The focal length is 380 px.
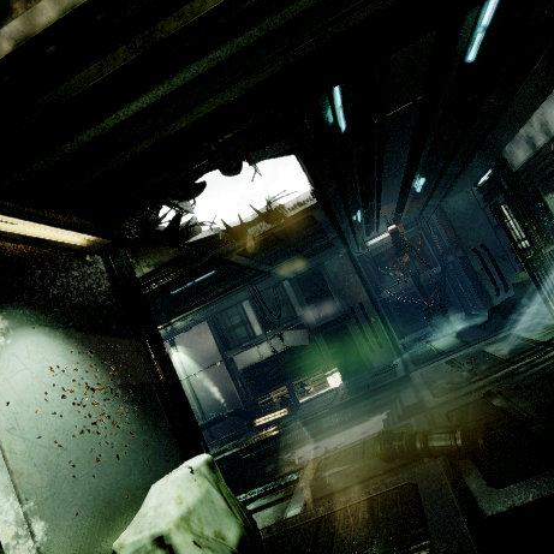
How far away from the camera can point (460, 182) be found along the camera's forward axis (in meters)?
11.4

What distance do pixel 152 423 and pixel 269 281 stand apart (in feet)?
32.7

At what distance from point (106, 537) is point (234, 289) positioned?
928 centimetres

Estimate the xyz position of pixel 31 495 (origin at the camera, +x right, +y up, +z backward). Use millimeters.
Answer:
(-1435, -1290, -2346)

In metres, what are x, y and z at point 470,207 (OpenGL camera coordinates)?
(6.87, 2.47, -13.21)

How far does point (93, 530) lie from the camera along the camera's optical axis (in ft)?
8.45

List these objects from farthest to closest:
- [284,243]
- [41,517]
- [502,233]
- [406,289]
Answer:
[406,289] > [502,233] > [284,243] > [41,517]

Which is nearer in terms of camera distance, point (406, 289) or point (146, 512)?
point (146, 512)

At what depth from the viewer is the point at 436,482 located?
293cm

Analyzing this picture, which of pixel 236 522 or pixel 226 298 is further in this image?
pixel 226 298

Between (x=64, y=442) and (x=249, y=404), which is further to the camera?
(x=249, y=404)

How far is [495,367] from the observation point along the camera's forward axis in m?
7.12

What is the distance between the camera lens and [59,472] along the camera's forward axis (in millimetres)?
2565

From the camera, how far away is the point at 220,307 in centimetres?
1394

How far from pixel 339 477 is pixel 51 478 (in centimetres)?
427

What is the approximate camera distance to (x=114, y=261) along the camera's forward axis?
169 inches

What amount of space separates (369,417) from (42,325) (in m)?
8.68

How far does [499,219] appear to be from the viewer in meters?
8.87

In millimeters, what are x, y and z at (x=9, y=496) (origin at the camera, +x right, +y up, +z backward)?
(-1472, -1217, -2210)

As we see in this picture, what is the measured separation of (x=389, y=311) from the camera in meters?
17.1

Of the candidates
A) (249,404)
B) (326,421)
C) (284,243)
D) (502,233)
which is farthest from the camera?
(249,404)

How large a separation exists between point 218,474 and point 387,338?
1169 cm

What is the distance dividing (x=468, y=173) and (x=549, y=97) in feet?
11.7
